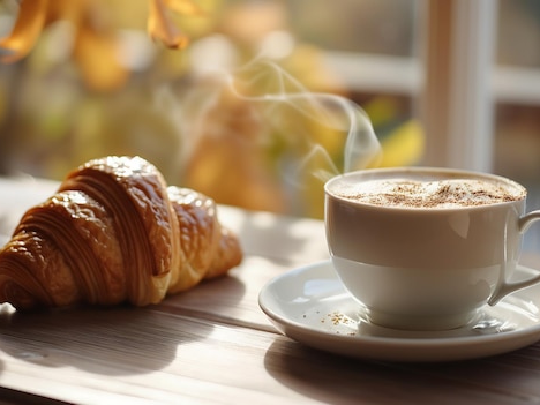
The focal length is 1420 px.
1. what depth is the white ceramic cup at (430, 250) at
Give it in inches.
Estimated at 26.1 inches.
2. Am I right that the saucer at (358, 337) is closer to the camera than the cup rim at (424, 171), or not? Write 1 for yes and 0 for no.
1
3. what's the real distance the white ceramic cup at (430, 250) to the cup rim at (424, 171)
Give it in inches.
It comes to 3.7 inches.
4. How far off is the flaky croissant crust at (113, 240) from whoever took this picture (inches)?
28.8 inches, roughly.
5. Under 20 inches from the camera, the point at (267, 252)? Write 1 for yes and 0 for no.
0
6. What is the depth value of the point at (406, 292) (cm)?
It's about 67.5 centimetres away.
